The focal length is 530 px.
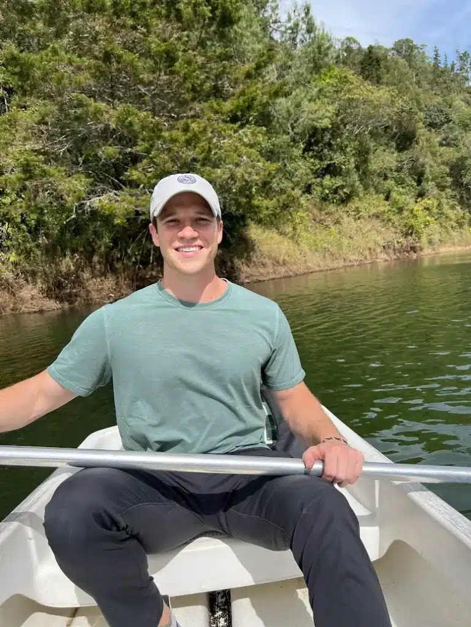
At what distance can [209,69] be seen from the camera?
15.0m

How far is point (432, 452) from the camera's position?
13.0 feet

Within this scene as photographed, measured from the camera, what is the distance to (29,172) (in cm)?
1359

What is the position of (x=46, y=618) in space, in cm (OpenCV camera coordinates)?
(-70, 113, 196)

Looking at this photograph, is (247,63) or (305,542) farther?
(247,63)

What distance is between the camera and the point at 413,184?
3162 cm

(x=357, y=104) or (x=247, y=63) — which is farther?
(x=357, y=104)

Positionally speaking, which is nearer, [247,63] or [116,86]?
[116,86]

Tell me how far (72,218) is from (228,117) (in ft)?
18.0

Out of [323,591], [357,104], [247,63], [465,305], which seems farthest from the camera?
[357,104]

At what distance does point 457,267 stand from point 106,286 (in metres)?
11.8

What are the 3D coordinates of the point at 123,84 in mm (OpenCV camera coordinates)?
(-3026, -6176, 14336)

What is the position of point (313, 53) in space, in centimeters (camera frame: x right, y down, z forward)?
(395, -1320, 2697)

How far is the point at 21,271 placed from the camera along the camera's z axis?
1538 centimetres

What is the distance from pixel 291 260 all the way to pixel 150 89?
29.1 feet

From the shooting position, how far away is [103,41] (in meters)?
13.4

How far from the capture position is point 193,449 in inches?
67.2

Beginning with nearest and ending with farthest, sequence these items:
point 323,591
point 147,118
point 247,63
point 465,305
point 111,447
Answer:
point 323,591 → point 111,447 → point 465,305 → point 147,118 → point 247,63

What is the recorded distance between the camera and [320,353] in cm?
740

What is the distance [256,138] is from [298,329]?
7.75 metres

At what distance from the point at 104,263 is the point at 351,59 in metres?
40.5

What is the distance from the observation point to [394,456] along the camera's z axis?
3.99 m

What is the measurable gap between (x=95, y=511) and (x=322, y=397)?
435 cm
